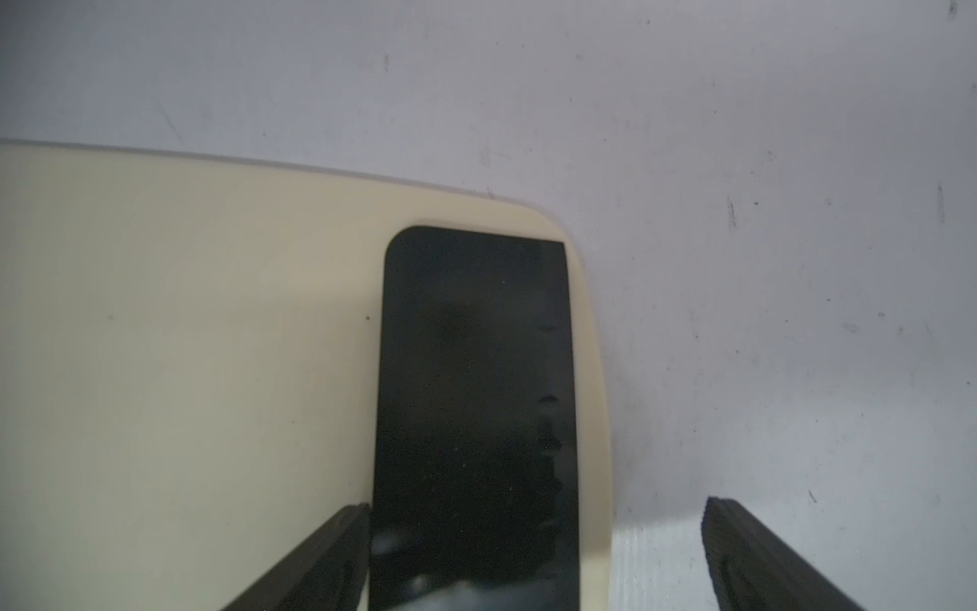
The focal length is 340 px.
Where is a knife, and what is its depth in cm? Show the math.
Position in the image: (470, 396)
Opposite edges: (376, 418), (576, 419)
Size in the image = sqrt((576 - 376)^2 + (419 - 418)^2) = 200 px
Real size: about 5.9 cm
Distance = focal length * real size / size in the image = 340 * 5.9 / 200 = 10.0 cm
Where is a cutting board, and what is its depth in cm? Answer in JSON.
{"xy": [185, 342], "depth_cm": 9.7}
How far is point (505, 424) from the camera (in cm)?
10.2
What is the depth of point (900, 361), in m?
0.140
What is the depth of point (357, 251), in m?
0.106
